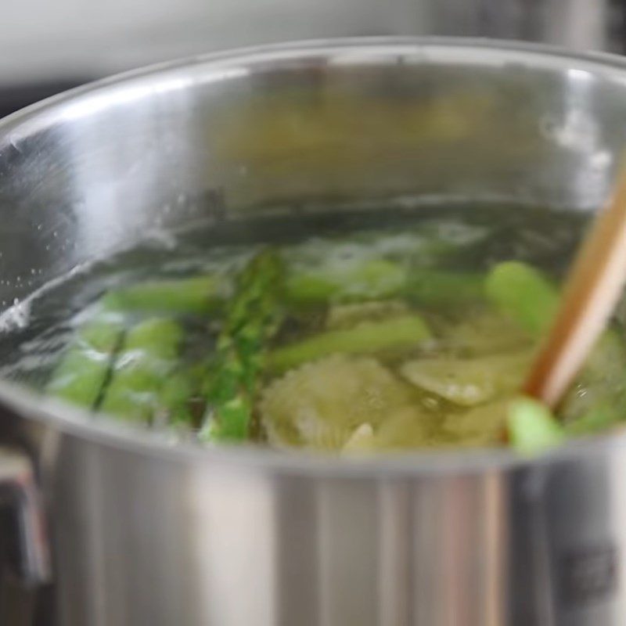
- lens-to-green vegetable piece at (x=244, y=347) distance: 19 in.
